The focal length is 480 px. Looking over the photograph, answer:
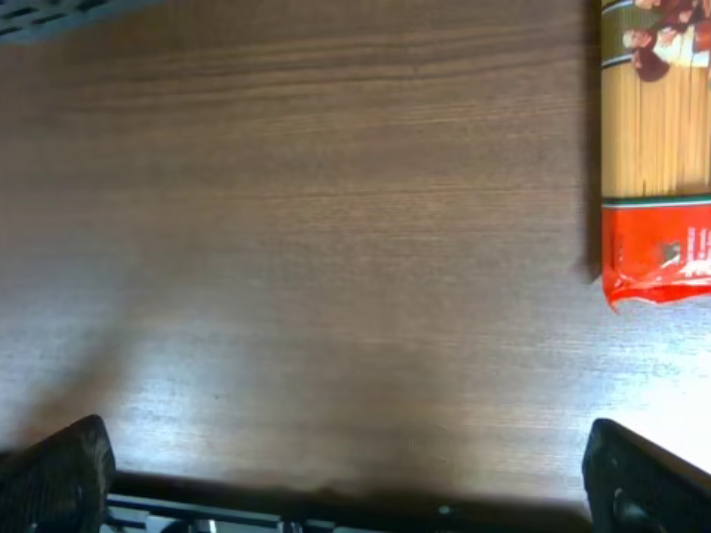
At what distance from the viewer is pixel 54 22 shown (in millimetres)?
324

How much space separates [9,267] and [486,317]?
410 mm

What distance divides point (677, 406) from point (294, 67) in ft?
1.115

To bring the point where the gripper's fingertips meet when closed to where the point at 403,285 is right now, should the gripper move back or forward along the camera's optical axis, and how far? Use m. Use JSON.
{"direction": "forward", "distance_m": 0.245}

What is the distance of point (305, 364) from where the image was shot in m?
0.372

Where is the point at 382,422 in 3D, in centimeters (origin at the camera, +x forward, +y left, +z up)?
(36.7, -2.1, -11.9)

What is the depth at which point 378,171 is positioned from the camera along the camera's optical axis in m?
0.327

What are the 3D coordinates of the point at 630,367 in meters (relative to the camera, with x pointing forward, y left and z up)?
(0.316, -0.180, -0.067)

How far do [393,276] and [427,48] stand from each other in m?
0.151

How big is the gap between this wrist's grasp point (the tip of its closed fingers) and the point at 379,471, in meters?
0.310

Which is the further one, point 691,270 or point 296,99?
point 296,99

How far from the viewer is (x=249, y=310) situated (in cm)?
37.3

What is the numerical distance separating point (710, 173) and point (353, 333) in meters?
0.237

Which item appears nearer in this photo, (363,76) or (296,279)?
(363,76)

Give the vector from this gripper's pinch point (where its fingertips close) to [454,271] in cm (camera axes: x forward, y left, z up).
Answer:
(23.5, -6.8, 3.1)

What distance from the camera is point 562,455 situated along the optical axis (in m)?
0.339

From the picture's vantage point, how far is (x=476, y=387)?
0.343 meters

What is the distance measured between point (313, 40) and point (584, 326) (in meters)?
0.261

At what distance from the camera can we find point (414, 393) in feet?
1.167

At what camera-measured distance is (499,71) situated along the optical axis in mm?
297

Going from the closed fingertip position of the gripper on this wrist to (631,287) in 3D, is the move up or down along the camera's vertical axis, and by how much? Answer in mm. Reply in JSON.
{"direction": "up", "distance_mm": 22}

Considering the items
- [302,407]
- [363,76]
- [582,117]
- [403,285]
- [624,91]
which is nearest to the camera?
[624,91]

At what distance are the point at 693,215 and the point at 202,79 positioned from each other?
12.66 inches

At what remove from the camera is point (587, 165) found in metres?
0.296

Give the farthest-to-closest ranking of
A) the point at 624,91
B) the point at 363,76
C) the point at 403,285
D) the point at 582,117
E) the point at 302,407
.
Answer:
the point at 302,407, the point at 403,285, the point at 363,76, the point at 582,117, the point at 624,91

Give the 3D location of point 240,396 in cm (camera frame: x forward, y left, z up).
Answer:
(39.2, 9.4, -10.6)

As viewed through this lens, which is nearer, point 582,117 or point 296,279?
point 582,117
